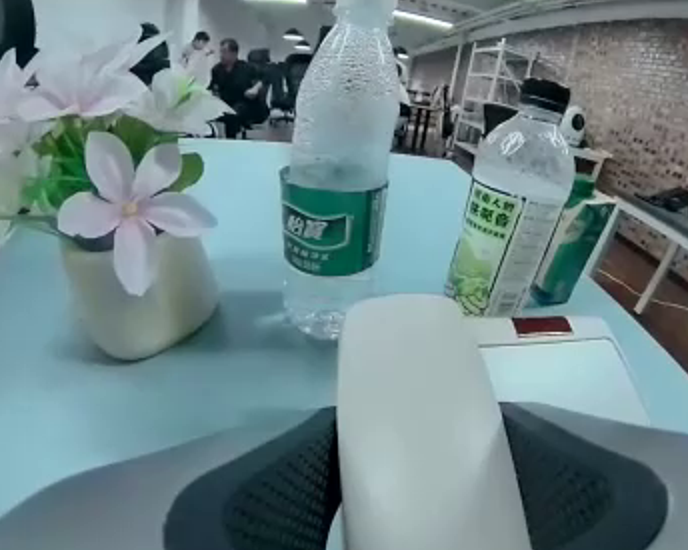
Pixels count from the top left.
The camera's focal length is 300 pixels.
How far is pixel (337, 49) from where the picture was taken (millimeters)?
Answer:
approximately 135mm
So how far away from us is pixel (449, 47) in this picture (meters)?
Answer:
approximately 4.450m
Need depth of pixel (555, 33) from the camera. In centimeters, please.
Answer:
approximately 288.7cm
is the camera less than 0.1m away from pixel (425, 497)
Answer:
yes
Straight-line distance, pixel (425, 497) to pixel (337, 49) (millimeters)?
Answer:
approximately 192mm
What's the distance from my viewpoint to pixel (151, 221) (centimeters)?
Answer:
approximately 14.6cm
